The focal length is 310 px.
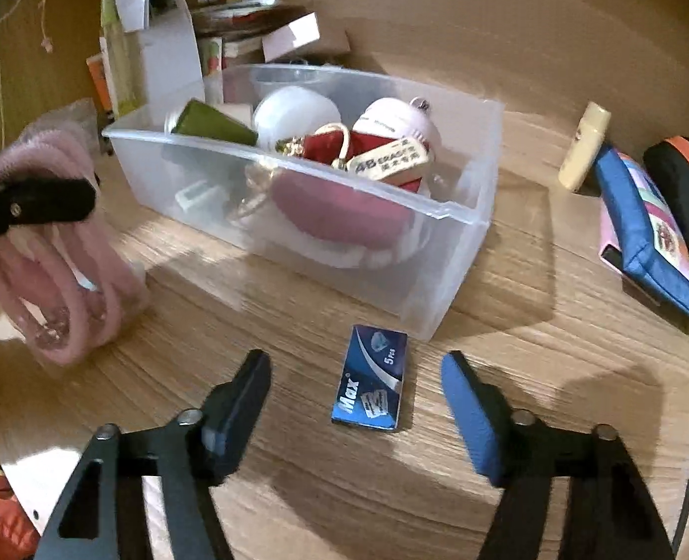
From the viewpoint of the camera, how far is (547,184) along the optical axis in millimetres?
255

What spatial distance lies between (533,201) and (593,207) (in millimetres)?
93

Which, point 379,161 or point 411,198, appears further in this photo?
point 379,161

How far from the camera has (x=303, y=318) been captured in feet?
0.502

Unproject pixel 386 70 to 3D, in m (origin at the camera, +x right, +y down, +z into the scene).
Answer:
(0.047, -0.243, 0.293)

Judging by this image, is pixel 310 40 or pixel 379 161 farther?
pixel 310 40

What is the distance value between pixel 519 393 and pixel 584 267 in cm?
13.1

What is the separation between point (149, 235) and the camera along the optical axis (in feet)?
0.623

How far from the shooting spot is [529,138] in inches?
10.82

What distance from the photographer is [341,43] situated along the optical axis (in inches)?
10.54

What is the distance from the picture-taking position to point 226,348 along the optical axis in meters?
0.141

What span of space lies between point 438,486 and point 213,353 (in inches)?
4.72

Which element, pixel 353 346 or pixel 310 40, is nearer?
pixel 353 346

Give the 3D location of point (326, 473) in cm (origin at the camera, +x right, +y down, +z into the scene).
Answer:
(-0.8, 7.8, 10.7)

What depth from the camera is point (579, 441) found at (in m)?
0.058

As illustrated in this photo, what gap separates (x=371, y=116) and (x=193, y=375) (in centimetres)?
18.4

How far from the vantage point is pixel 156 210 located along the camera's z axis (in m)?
0.205

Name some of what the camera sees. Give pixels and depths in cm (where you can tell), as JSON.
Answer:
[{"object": "bin", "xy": [458, 228], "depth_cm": 9.1}, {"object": "cream tube", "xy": [585, 145], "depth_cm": 20.8}, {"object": "blue pouch", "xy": [652, 242]}]
